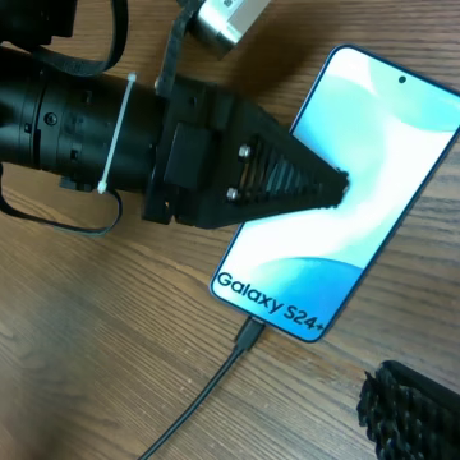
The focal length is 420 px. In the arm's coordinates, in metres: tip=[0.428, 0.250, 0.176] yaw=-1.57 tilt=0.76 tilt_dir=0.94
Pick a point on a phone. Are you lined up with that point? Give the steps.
Phone: pixel (382, 120)
Going straight down, the gripper lands at: (367, 288)
Gap right in the image ≈ 0.010 m
Gap up in the image ≈ 0.093 m
Image right, in the arm's axes = (cos(yaw), sin(yaw)) = (cos(-1.57), sin(-1.57)) = (0.001, -1.000)
Image up, in the arm's axes = (-sin(yaw), cos(yaw)) = (1.000, 0.001)
Move = gap right × image right + gap up × image up = 0.010 × (0.001, -1.000) + 0.093 × (1.000, 0.001) = (0.093, -0.010) m
New position = tip + move = (0.428, 0.250) + (0.093, -0.010) = (0.521, 0.240) m
Distance to move = √(0.093² + (-0.010)²) = 0.094 m
Lined up (within 0.02 m)? 0.094 ≥ 0.02, so no
